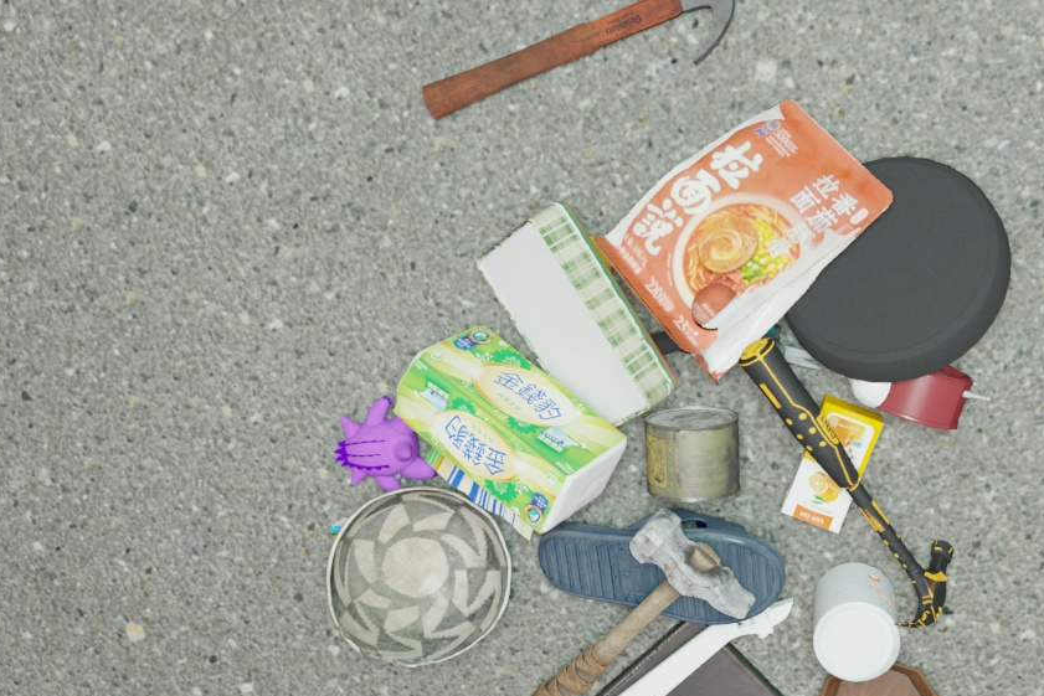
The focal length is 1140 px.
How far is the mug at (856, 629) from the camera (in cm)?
109.4
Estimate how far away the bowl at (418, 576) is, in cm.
113.8
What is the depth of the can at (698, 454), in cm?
107.9
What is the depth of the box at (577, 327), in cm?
105.7
